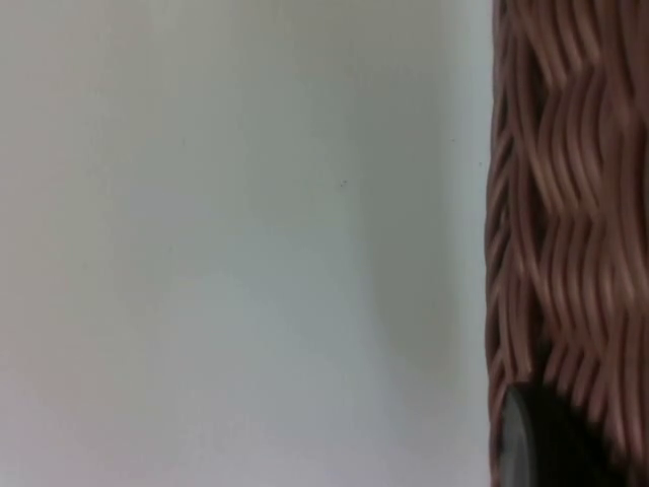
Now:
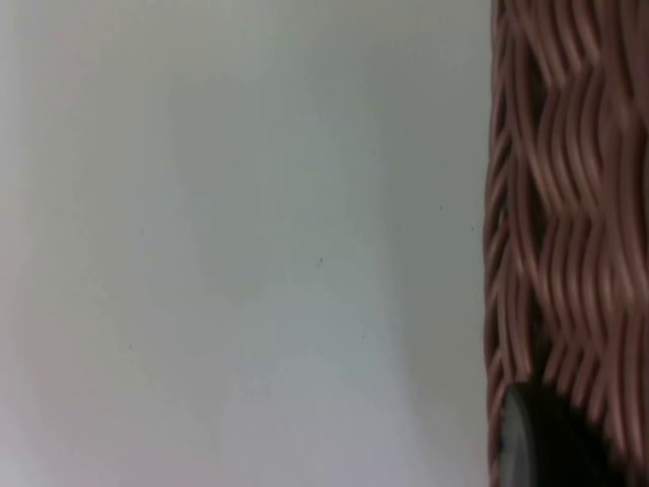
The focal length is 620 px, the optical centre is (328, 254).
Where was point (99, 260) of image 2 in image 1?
[139, 167]
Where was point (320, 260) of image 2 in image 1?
[342, 181]
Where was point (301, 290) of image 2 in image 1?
[324, 209]
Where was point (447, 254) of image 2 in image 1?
[456, 183]
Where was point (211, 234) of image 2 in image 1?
[243, 150]
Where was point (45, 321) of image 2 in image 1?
[87, 222]
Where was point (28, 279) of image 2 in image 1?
[72, 181]
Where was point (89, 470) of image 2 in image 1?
[128, 365]
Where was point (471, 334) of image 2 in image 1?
[472, 259]
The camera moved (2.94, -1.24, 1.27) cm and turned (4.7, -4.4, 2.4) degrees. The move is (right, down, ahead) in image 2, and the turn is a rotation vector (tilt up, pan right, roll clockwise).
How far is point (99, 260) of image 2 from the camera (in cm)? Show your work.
Same point in image 1: (139, 167)
Lens distortion: small
With the camera's turn undone = (139, 167) rotated by (-4.7, 4.4, -2.4) degrees = (189, 226)
Parallax in x = 189 - 99 = 90 px
Pixels from centre = 189 - 328 = -139 px
Depth = (focal length × move right - pixels from centre × move ahead) / parallax = (620 × 2.94 - (-139) × 1.27) / 90 = (1822.8 - (-176.53)) / 90 = 1999.33 / 90 = 22.2 cm
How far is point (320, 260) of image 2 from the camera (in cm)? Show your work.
Same point in image 1: (342, 181)
Lens distortion: small
With the camera's turn undone = (342, 181) rotated by (-4.7, 4.4, -2.4) degrees = (388, 230)
Parallax in x = 388 - 320 = 68 px
Pixels from centre = 388 - 328 = 60 px
Depth = (focal length × move right - pixels from centre × move ahead) / parallax = (620 × 2.94 - 60 × 1.27) / 68 = (1822.8 - 76.2) / 68 = 1746.6 / 68 = 25.7 cm
